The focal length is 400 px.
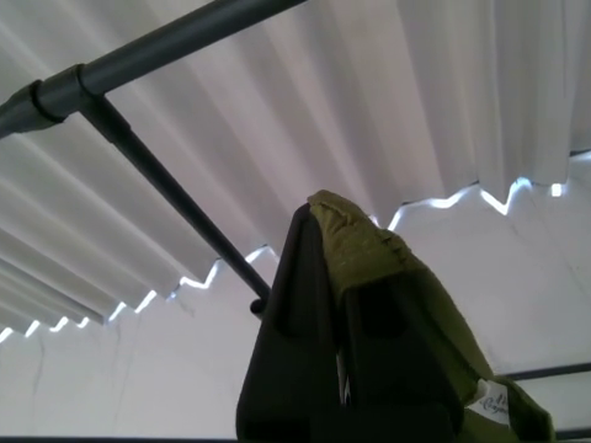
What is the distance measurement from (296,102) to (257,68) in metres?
0.15

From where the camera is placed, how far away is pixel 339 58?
3.370 ft

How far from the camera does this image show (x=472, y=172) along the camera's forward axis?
1.36 meters

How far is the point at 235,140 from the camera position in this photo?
1.23m

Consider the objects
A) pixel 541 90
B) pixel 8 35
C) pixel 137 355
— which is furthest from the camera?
pixel 137 355

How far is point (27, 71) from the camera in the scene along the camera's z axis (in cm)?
101.0

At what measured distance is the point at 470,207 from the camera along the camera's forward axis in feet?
4.62

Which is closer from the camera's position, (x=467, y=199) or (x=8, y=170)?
(x=8, y=170)

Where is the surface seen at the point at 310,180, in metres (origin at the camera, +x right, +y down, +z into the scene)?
(0.053, -0.138, 1.345)

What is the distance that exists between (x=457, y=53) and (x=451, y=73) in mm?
58

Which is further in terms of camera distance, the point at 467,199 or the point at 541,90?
the point at 467,199

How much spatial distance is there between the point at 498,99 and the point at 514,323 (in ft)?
2.06

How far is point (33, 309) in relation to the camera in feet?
5.90

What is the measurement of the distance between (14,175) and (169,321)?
0.80 meters

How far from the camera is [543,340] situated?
1.08 metres

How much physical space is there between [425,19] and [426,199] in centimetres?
67.9

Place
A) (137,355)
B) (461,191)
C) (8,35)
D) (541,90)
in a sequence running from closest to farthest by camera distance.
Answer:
(8,35)
(541,90)
(461,191)
(137,355)

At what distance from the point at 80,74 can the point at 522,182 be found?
4.675ft

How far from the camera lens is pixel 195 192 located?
4.454ft

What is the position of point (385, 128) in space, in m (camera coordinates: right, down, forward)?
(0.277, -0.283, 1.220)

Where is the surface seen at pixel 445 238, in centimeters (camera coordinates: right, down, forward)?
(51.6, 5.8, 137.8)

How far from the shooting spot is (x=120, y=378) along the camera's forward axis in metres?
1.60

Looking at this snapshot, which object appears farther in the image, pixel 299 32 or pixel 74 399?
pixel 74 399
